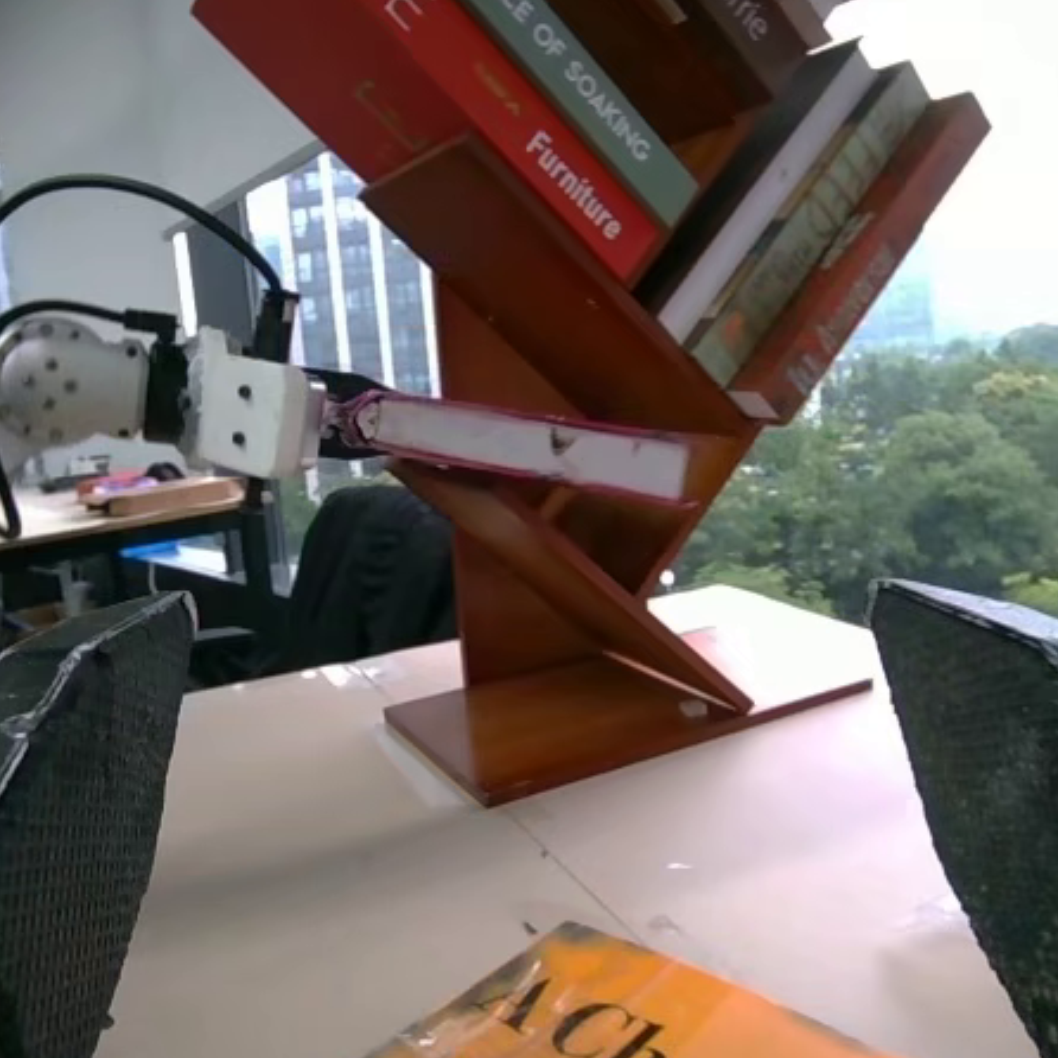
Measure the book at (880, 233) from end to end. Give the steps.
True size: about 18.9 cm
Edge pixels: (750, 416), (977, 100)
Apparent size = sqrt((977 - 750)^2 + (416 - 100)^2) = 389 px
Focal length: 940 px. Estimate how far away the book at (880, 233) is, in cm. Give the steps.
Distance from the camera = focal length * true size / apparent size = 940 * 18.9 / 389 = 45.7 cm
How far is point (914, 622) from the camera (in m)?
0.092
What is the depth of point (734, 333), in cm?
45.3
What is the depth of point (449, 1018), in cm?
29.3
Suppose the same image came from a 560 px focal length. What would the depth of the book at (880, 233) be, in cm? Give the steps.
Distance from the camera = focal length * true size / apparent size = 560 * 18.9 / 389 = 27.2 cm
